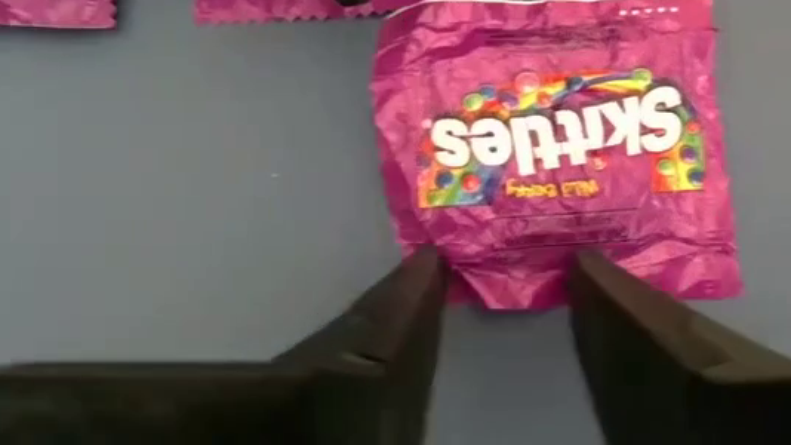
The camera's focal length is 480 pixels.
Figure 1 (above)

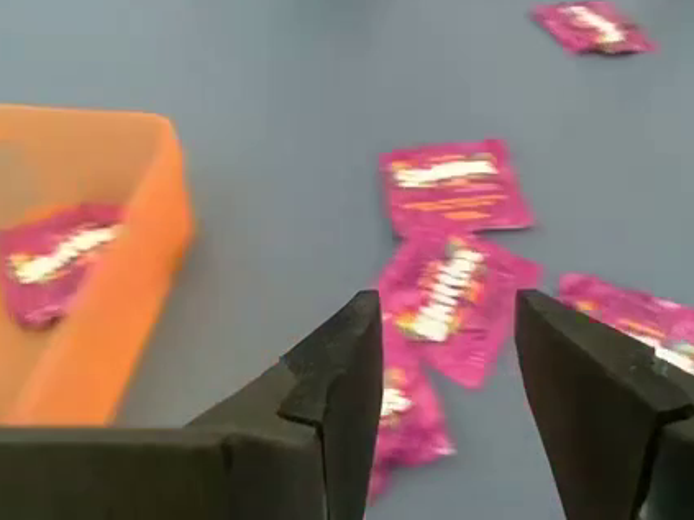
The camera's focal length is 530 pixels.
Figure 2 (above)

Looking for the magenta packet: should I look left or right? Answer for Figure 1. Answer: right
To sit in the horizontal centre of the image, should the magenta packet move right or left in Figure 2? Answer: left
